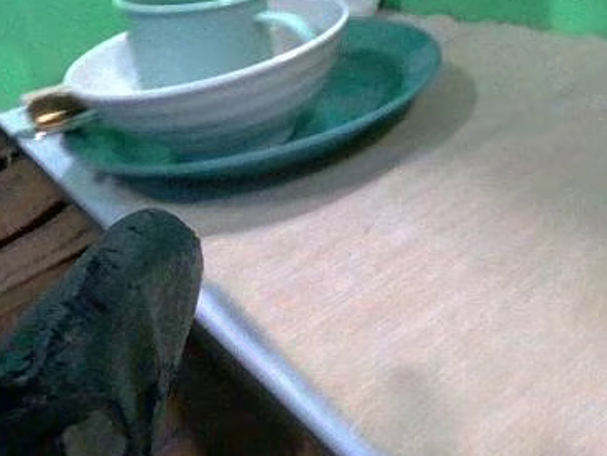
**Is pixel (421, 142) nearer to the camera than pixel (367, 288), or the other way round? Use a full sentence.**
Checking pixel (367, 288) against pixel (421, 142), the one with less depth is pixel (367, 288).

**How far do you reckon pixel (46, 259) is from pixel (181, 282)? Use a full sentence.**
distance from pixel (46, 259) to pixel (181, 282) is roughly 66.5 cm

**Is it pixel (181, 282) or pixel (425, 102) that's farther from the camera? Use a full sentence.**
Given pixel (181, 282) and pixel (425, 102), the farther one from the lens is pixel (425, 102).

**48 cm: is pixel (211, 37) farther than that from the camera?**
no

**Where along the depth axis is pixel (234, 155), counting from the camera? Use a full sentence.**
Relative to the camera, pixel (234, 155) sits at a depth of 32.0 cm.

**Please estimate how far pixel (421, 142) lies from pixel (425, 102). Use a full sentence.**
Pixel (421, 142) and pixel (425, 102) sit about 5.4 cm from each other.

